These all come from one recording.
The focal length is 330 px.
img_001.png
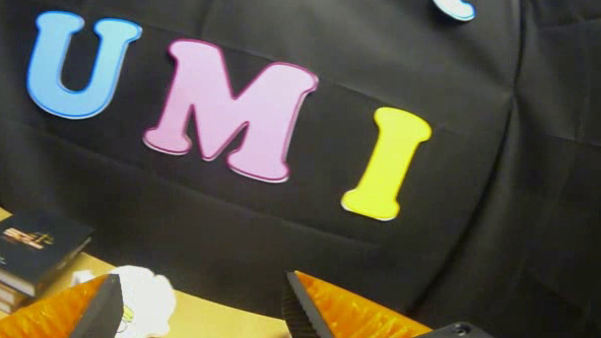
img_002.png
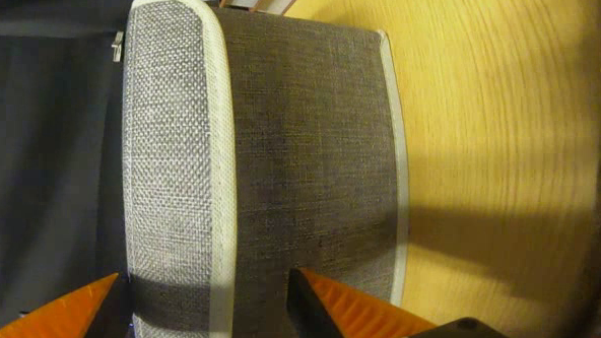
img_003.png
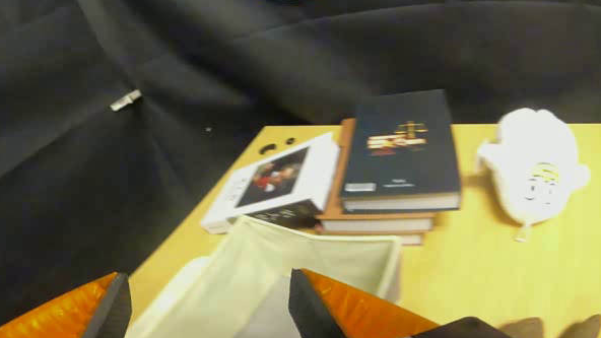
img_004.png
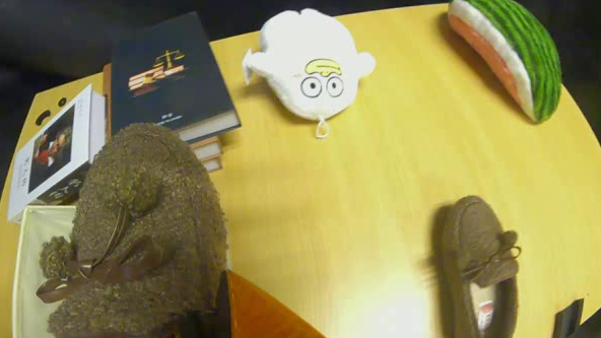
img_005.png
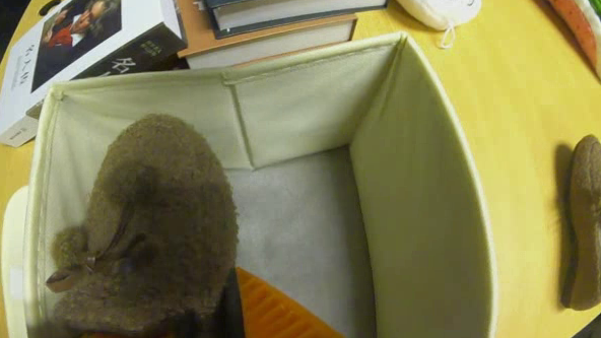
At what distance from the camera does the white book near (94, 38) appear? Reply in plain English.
The z-distance from the camera to the white book near (94, 38) is 9 inches.
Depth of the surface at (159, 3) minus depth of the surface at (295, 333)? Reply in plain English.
With the surface at (295, 333) set to zero depth, the surface at (159, 3) sits at 5 inches.
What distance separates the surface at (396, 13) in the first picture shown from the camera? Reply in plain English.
Looking through the camera, the surface at (396, 13) in the first picture shown is about 30 inches away.
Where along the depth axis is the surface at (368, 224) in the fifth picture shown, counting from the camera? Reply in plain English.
Judging by eye, the surface at (368, 224) in the fifth picture shown is 11 inches from the camera.
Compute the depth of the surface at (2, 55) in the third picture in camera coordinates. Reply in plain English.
From where the picture was taken, the surface at (2, 55) in the third picture is about 22 inches away.
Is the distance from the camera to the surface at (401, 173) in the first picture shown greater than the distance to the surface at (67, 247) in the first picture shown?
Yes
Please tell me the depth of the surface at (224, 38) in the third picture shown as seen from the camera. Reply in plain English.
In camera coordinates, the surface at (224, 38) in the third picture shown has a depth of 30 inches.
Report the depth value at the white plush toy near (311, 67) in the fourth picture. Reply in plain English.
The distance between the lens and the white plush toy near (311, 67) in the fourth picture is 17 inches.
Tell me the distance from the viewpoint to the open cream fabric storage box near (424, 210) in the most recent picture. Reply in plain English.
The distance between the lens and the open cream fabric storage box near (424, 210) in the most recent picture is 7 inches.
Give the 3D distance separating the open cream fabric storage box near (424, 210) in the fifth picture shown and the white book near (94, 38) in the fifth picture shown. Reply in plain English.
The open cream fabric storage box near (424, 210) in the fifth picture shown and the white book near (94, 38) in the fifth picture shown are 12 inches apart.
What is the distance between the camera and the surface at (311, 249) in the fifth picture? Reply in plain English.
The surface at (311, 249) in the fifth picture lies at roughly 11 inches from the camera.
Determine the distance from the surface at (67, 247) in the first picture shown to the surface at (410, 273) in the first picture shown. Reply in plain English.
A straight line from the surface at (67, 247) in the first picture shown to the surface at (410, 273) in the first picture shown would be 35 inches long.
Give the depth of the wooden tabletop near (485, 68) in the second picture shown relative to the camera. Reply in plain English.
The distance from the camera to the wooden tabletop near (485, 68) in the second picture shown is 7 inches.
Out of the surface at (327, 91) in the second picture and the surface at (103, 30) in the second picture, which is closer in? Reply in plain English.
Comparing how far the surface at (327, 91) in the second picture and the surface at (103, 30) in the second picture are from the camera, the nearer is the surface at (327, 91) in the second picture.
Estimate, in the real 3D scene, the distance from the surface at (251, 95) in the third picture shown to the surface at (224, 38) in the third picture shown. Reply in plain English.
The distance from the surface at (251, 95) in the third picture shown to the surface at (224, 38) in the third picture shown is 7 inches.
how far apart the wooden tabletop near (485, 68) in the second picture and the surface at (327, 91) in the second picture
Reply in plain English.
The direct distance between the wooden tabletop near (485, 68) in the second picture and the surface at (327, 91) in the second picture works out to 4 inches.
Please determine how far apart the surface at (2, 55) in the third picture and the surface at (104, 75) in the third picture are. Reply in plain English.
Straight-line distance, the surface at (2, 55) in the third picture to the surface at (104, 75) in the third picture: 13 inches.
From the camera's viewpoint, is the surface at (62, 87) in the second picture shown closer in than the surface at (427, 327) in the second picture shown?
No
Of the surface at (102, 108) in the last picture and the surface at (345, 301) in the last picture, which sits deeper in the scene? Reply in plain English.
Ranking the surface at (102, 108) in the last picture and the surface at (345, 301) in the last picture by depth, the farther comes out as the surface at (345, 301) in the last picture.
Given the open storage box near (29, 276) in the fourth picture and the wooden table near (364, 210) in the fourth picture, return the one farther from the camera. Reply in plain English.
For the open storage box near (29, 276) in the fourth picture versus the wooden table near (364, 210) in the fourth picture, the deeper object is the wooden table.
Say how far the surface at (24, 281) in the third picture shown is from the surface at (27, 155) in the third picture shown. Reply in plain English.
Measured in 3D, the distance from the surface at (24, 281) in the third picture shown to the surface at (27, 155) in the third picture shown is 16 inches.
